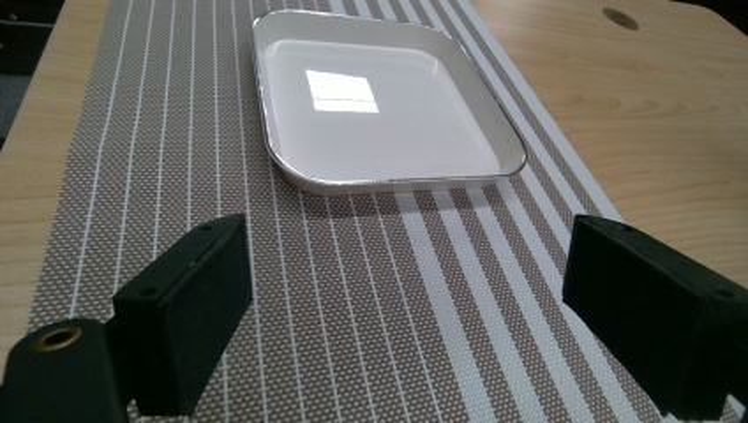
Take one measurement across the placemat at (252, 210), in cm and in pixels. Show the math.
True span: about 29.9 cm
Opposite edges: (57, 210), (614, 210)
Span in the image = 614 - 57 = 557 px
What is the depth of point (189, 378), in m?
0.067
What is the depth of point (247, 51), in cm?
24.6
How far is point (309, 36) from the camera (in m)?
0.267
